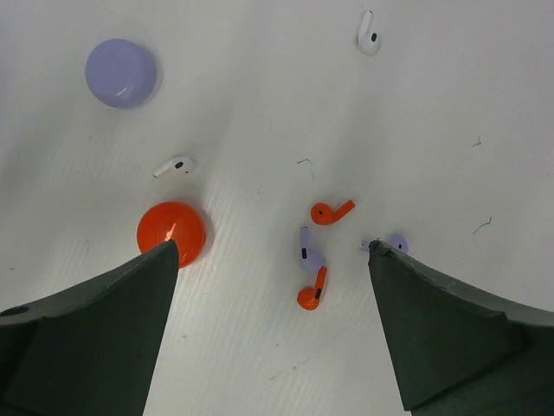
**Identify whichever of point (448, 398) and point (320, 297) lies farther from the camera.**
Comparing point (320, 297) and point (448, 398), the more distant object is point (320, 297).

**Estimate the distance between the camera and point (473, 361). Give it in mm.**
Point (473, 361) lies at roughly 71 mm from the camera.

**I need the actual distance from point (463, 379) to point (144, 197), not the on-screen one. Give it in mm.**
The segment joining point (463, 379) and point (144, 197) has a length of 236 mm.

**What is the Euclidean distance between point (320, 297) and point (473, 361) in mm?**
The distance separating point (320, 297) and point (473, 361) is roughly 178 mm.

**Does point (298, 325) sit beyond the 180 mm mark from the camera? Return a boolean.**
True

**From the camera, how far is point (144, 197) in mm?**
From the viewpoint of this photo, point (144, 197) is 257 mm away.

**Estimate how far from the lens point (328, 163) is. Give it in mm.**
The depth of point (328, 163) is 247 mm.

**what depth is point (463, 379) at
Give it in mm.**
Point (463, 379) appears at a camera distance of 75 mm.

